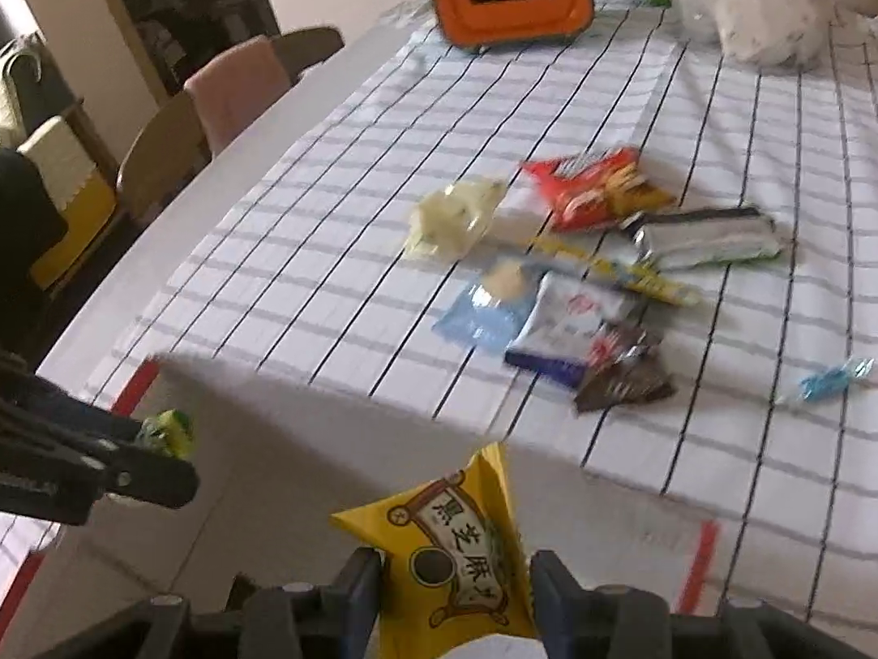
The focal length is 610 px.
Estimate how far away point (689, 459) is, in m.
0.316
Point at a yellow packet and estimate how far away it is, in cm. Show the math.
Pixel: (458, 575)
Edge pixels: (418, 487), (469, 641)
Size in the image = sqrt((469 - 418)^2 + (641 - 487)^2) = 162 px
True size: about 4.0 cm
Distance = focal length * true size / size in the image = 610 * 4.0 / 162 = 15.1 cm
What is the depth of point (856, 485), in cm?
28.2
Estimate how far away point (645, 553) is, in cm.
23.3
